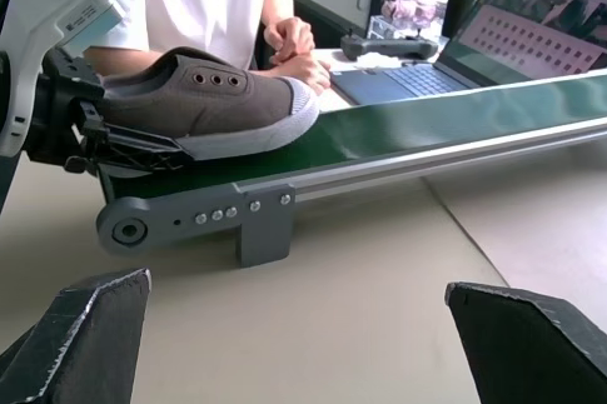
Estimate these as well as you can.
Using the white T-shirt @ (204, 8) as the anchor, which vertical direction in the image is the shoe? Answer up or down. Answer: down
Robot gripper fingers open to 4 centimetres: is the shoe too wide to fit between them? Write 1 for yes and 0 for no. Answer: 1
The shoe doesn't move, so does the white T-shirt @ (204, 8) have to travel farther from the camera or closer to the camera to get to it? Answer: closer
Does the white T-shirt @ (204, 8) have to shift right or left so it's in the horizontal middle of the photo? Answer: right
